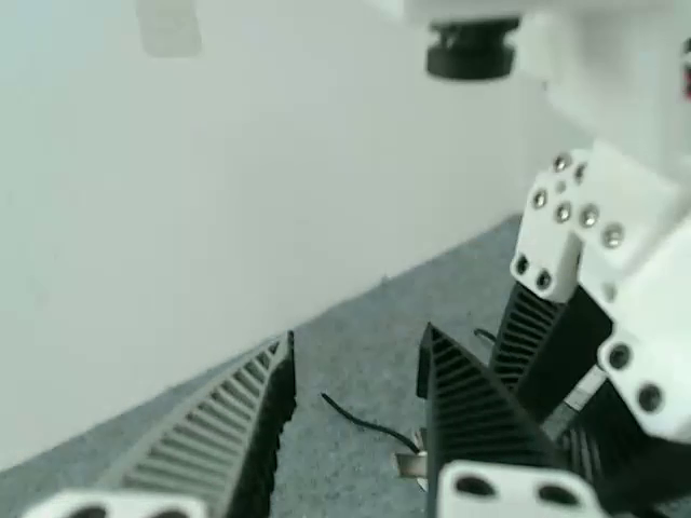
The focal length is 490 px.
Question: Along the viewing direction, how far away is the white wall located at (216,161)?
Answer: 52.2 centimetres

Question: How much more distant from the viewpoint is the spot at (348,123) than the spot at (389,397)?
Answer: 14.0 centimetres

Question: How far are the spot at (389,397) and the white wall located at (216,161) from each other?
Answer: 30.3 centimetres

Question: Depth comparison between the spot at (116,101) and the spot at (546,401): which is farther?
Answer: the spot at (116,101)

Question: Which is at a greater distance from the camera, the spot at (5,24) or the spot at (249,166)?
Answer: the spot at (249,166)

